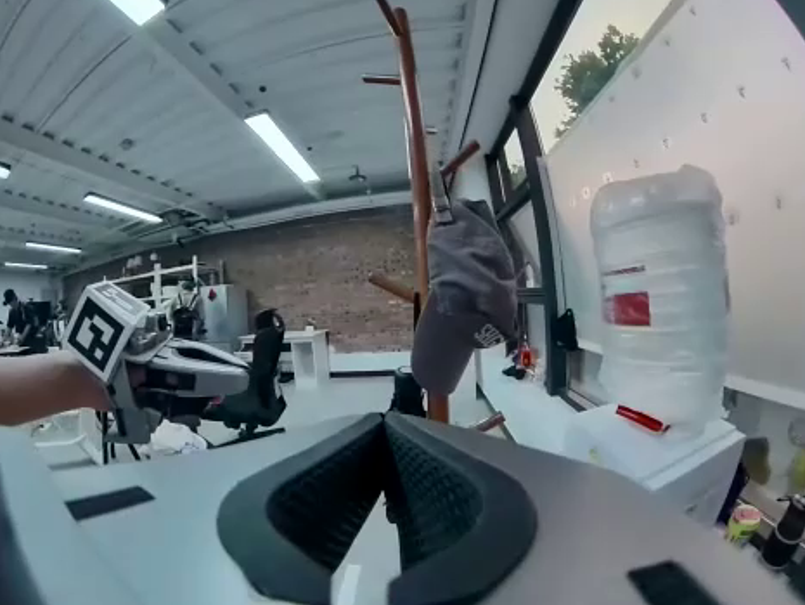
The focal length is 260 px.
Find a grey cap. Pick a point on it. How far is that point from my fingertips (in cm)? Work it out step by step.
Where the fingertips would meet: pixel (371, 412), depth ≈ 10.7 cm
Grey cap: pixel (468, 312), depth ≈ 29.1 cm
Ahead = object depth - fingertip depth = 29.1 - 10.7 = 18.4 cm
Right of the fingertips ≈ 9.9 cm
Down from the fingertips ≈ -2.6 cm
Distance = √(ahead² + right² + down²) = √(18.4² + 9.9² + (-2.6)²) = 21.1 cm
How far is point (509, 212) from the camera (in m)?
2.268
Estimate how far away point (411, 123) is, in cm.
36.7
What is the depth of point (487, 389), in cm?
240.2
